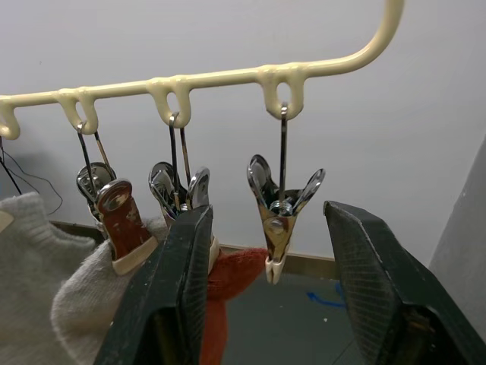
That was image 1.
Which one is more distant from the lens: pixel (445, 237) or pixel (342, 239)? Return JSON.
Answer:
{"result": "pixel (445, 237)"}
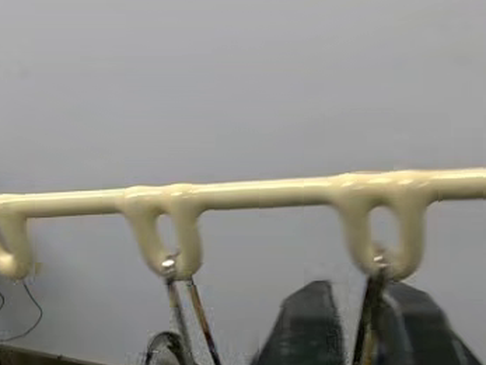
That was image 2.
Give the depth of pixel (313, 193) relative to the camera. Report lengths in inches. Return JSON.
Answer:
{"result_in": 4.2}
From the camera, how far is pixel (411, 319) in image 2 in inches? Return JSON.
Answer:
{"result_in": 3.1}
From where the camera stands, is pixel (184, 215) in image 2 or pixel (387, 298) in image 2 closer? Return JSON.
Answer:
{"result": "pixel (387, 298) in image 2"}
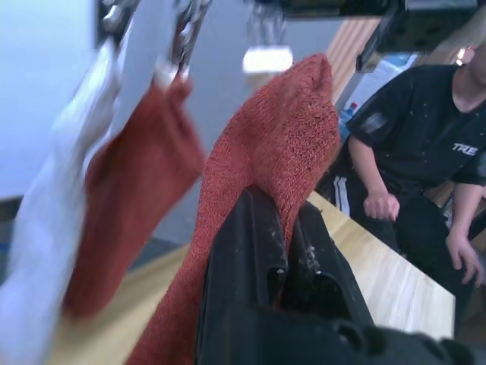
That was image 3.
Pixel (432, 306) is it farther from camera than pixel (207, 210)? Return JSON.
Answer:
{"result": true}
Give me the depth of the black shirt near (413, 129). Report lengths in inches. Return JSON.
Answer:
{"result_in": 37.3}
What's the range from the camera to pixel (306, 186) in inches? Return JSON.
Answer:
{"result_in": 3.0}
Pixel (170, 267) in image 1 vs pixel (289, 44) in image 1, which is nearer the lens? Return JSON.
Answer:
{"result": "pixel (170, 267) in image 1"}
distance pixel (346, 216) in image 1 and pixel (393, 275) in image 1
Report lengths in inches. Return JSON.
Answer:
{"result_in": 0.9}
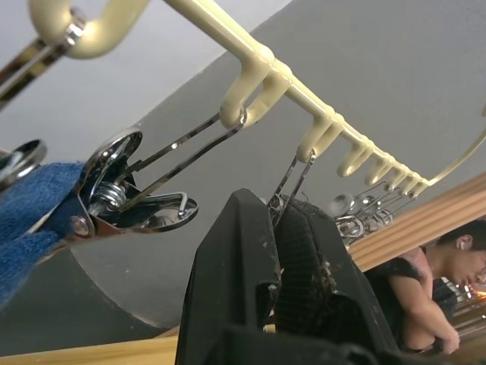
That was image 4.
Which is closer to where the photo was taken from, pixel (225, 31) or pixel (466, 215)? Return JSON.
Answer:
{"result": "pixel (225, 31)"}
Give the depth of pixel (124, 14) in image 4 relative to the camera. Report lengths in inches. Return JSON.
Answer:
{"result_in": 4.0}
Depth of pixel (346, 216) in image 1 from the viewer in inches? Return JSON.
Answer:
{"result_in": 3.4}
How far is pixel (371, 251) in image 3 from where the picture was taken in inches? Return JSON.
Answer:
{"result_in": 24.6}
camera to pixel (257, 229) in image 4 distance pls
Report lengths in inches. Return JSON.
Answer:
{"result_in": 2.9}
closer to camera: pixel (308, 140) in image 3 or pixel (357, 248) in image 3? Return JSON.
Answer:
{"result": "pixel (308, 140) in image 3"}
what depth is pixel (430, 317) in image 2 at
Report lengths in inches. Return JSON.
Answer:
{"result_in": 3.1}
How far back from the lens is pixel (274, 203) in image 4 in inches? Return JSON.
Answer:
{"result_in": 4.0}
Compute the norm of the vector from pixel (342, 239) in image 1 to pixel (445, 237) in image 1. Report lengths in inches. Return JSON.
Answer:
{"result_in": 37.1}
